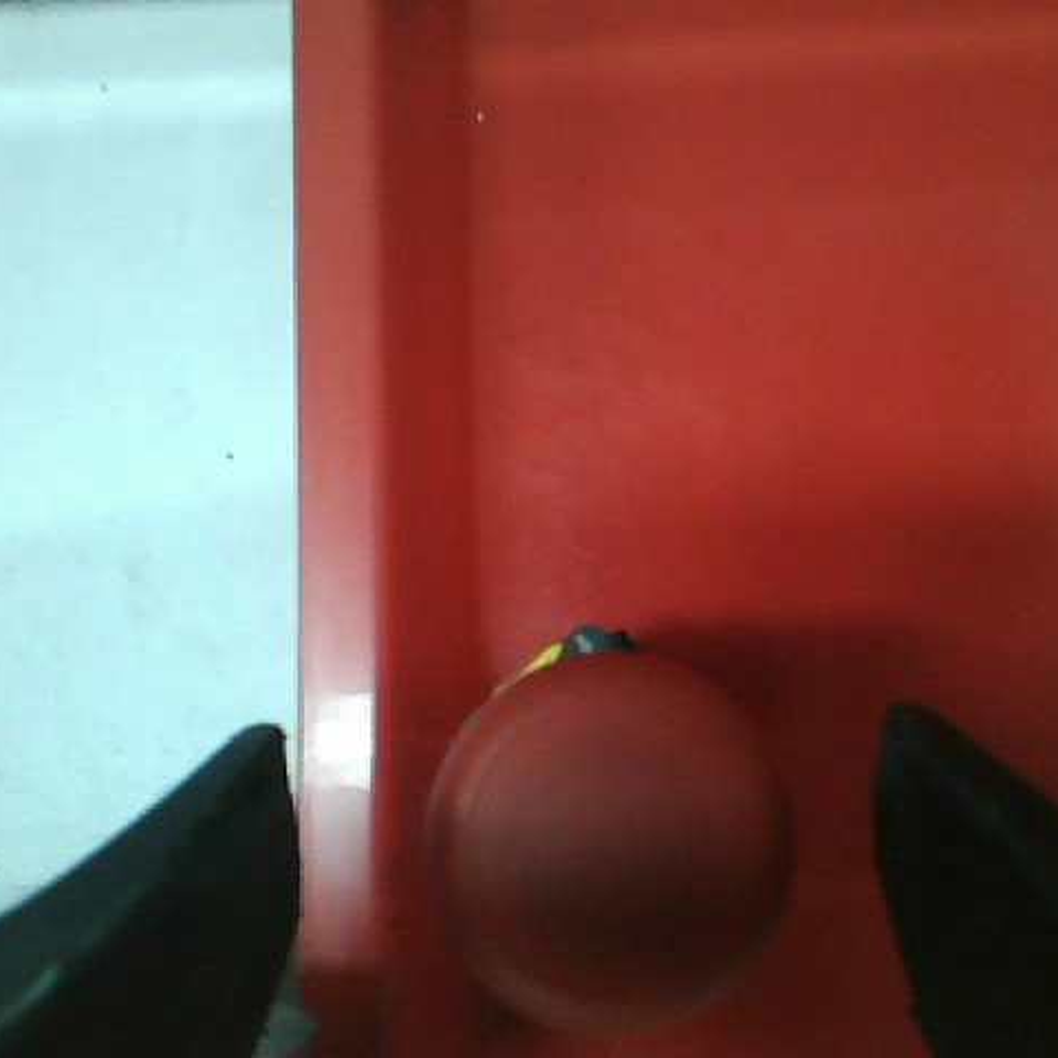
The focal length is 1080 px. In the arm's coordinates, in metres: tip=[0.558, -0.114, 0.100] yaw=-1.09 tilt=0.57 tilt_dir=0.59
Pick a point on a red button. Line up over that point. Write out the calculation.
Red button: pixel (609, 849)
Where the gripper would land: (607, 801)
Offset right in the picture: about 0.000 m
Offset up in the picture: about -0.004 m
Picture right, in the arm's axes = (cos(yaw), sin(yaw)) = (cos(-1.09), sin(-1.09)) = (0.462, -0.887)
Picture up, in the arm's axes = (-sin(yaw), cos(yaw)) = (0.887, 0.462)
Move = offset right * picture right + offset up * picture up = 0.000 * (0.462, -0.887) + (-0.004) * (0.887, 0.462) = (-0.004, -0.002) m
Target = tip + move = (0.558, -0.114) + (-0.004, -0.002) = (0.554, -0.116) m
Distance to move = sqrt((-0.004)^2 + (-0.002)^2) = 0.004 m
Already lined up (within 0.02 m)? 0.004 < 0.02, so yes
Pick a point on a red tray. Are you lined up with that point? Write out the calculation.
Red tray: pixel (873, 397)
Where the gripper would land: (607, 801)
Offset right in the picture: about 0.043 m
Offset up in the picture: about 0.063 m
Picture right, in the arm's axes = (cos(yaw), sin(yaw)) = (cos(-1.09), sin(-1.09)) = (0.462, -0.887)
Picture up, in the arm's axes = (-sin(yaw), cos(yaw)) = (0.887, 0.462)
Move = offset right * picture right + offset up * picture up = 0.043 * (0.462, -0.887) + 0.063 * (0.887, 0.462) = (0.076, -0.009) m
Target = tip + move = (0.558, -0.114) + (0.076, -0.009) = (0.634, -0.123) m
Distance to move = sqrt(0.076^2 + (-0.009)^2) = 0.077 m
Lined up (within 0.02 m)? 0.077 >= 0.02, so no
